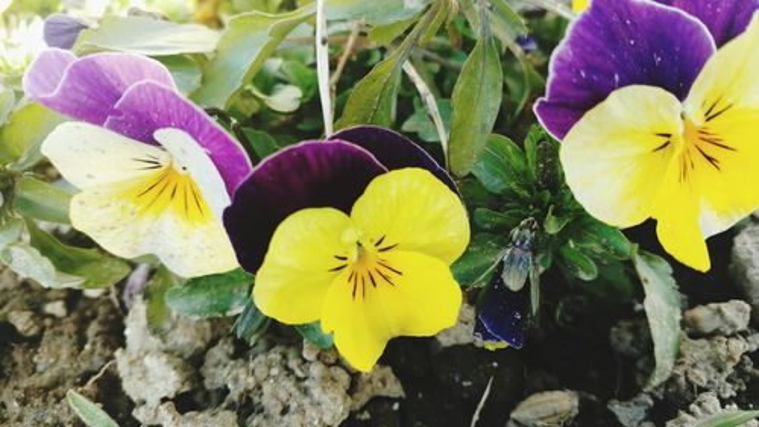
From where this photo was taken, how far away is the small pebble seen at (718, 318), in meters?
0.221 meters
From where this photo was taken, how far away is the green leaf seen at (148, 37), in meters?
0.220 meters
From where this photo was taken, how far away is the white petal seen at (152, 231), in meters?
0.203 meters
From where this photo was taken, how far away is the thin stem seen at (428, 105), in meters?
0.213 meters
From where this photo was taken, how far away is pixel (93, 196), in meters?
0.197 meters
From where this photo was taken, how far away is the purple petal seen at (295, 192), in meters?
0.184 meters
